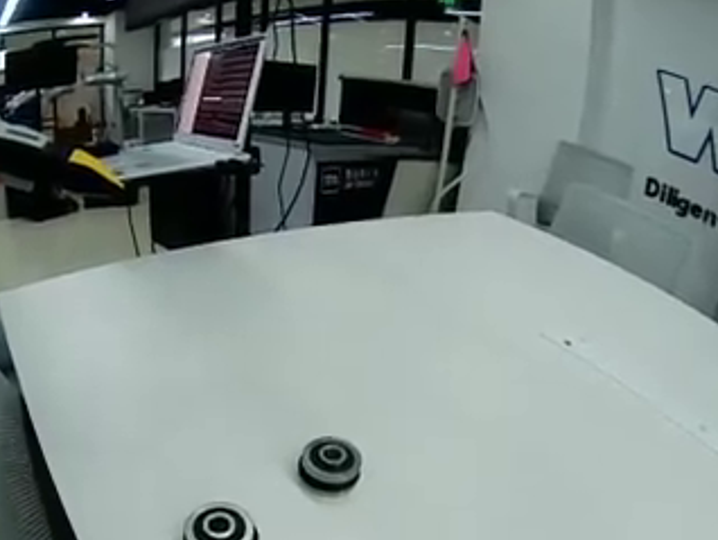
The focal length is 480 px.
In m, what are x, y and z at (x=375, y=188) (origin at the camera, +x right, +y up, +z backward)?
(0.101, 0.436, -2.549)

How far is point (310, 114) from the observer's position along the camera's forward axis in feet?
9.913

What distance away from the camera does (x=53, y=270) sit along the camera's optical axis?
2356mm

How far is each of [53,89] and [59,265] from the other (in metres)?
1.491

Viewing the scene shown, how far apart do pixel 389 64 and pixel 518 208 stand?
7.192 feet

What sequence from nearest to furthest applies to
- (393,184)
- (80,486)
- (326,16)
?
(80,486), (393,184), (326,16)

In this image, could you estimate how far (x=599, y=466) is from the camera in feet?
1.232

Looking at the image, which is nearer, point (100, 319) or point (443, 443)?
point (443, 443)

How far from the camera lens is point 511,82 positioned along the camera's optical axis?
255.3 cm

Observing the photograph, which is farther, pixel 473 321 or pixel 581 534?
pixel 473 321

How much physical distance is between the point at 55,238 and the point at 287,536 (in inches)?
132.16

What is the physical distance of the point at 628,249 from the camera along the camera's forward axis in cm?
120.9

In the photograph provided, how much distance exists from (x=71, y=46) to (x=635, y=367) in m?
3.748

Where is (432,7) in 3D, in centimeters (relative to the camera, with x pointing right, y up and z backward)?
(72.4, 221.2, -356.9)

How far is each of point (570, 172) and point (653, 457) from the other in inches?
89.32

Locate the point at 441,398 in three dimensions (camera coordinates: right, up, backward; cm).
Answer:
(8.0, -11.6, -43.2)

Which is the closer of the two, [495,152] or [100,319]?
[100,319]

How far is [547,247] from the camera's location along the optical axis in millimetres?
1064

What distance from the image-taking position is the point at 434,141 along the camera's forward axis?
2736mm

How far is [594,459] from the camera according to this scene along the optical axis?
382 millimetres

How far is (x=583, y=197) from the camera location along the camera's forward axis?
129.6 cm

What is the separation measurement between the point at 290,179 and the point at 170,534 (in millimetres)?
2157

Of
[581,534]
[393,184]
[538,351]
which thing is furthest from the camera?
[393,184]
